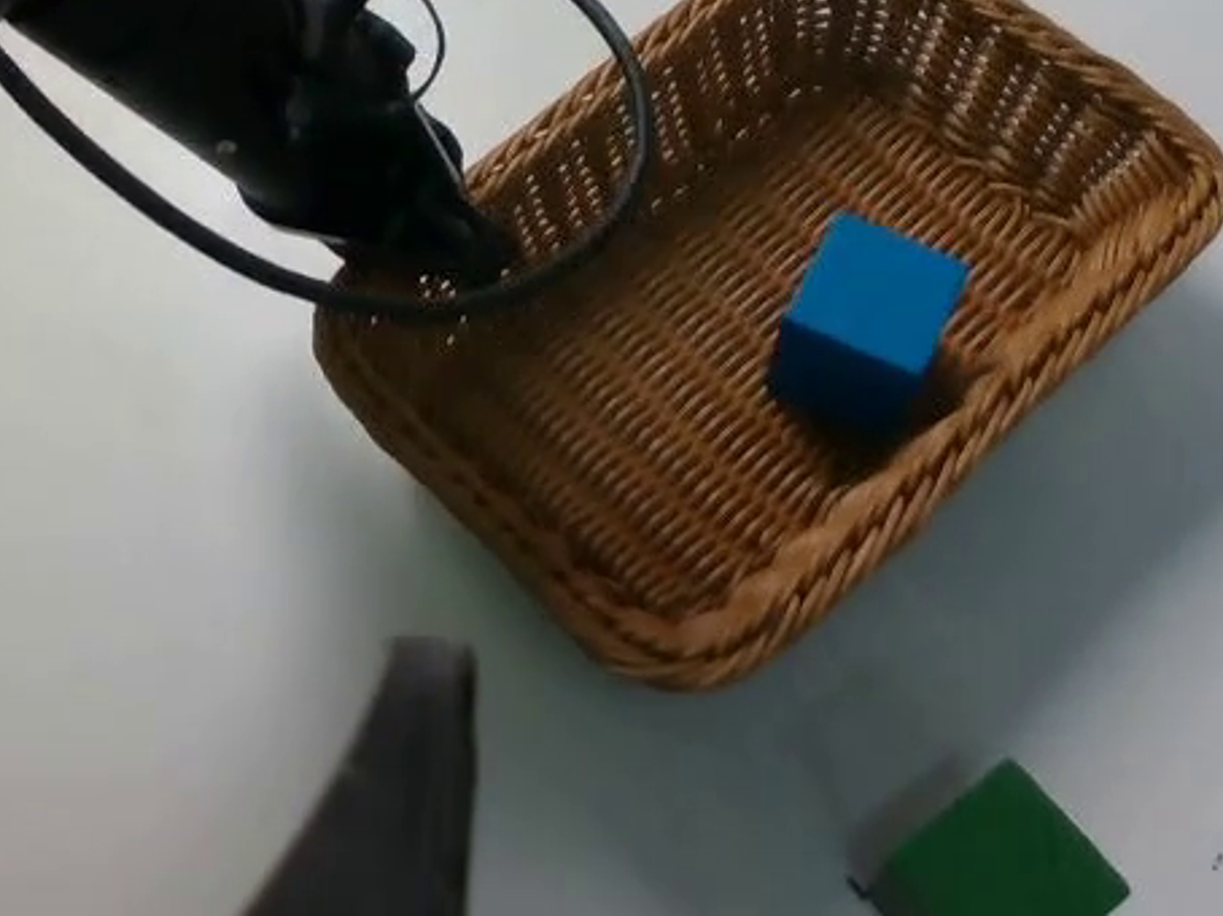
Okay, and how long is the blue cube?
Answer:
About 7.4 cm
How wide is the blue cube, for grasping purposes?
Answer:
About 5.1 cm
If I'm looking through this camera, how far away is the blue cube?
Answer:
About 55.9 cm
Work out how far the basket is from the camera's viewpoint.
Answer:
About 60.5 cm
